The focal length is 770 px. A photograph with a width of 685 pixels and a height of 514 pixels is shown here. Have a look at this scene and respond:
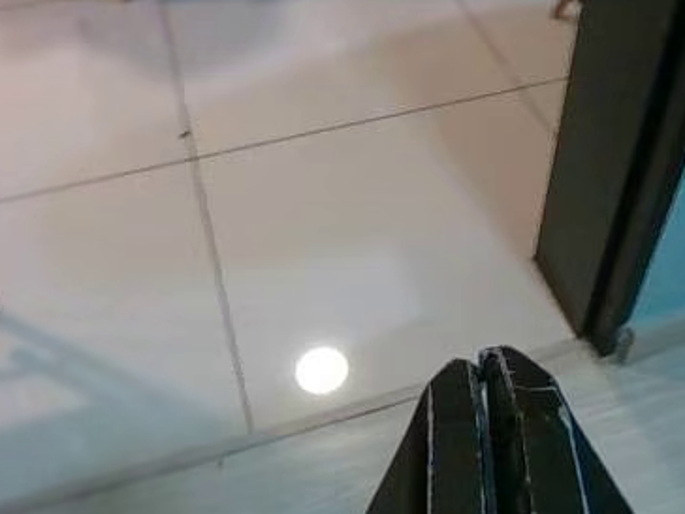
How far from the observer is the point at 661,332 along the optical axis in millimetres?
893

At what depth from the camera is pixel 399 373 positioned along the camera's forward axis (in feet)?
3.098

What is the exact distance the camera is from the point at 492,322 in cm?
98.1

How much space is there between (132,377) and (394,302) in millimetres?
334

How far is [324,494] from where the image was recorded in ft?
2.823

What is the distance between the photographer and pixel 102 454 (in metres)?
0.912

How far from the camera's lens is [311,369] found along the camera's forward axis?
95.9cm

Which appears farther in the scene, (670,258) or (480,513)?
(670,258)

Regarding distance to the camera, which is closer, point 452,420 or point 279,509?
point 452,420

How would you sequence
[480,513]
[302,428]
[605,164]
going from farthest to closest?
[302,428]
[605,164]
[480,513]

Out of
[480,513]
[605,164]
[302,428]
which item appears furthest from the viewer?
[302,428]

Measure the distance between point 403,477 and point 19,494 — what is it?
915 mm

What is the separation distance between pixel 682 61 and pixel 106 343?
0.744 metres

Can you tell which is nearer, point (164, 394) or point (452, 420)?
point (452, 420)

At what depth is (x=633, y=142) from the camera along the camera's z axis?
0.708 meters

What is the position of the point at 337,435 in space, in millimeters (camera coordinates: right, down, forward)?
(-4, 206, 901)

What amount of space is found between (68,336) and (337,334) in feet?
1.104

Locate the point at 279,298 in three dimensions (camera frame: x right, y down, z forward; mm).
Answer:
(-81, 54, 1030)

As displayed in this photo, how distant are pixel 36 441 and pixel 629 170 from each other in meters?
0.720

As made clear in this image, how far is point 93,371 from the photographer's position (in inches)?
38.55

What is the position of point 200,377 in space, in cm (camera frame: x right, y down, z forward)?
(-17.0, 14.5, 96.3)

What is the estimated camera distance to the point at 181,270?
1.072 meters
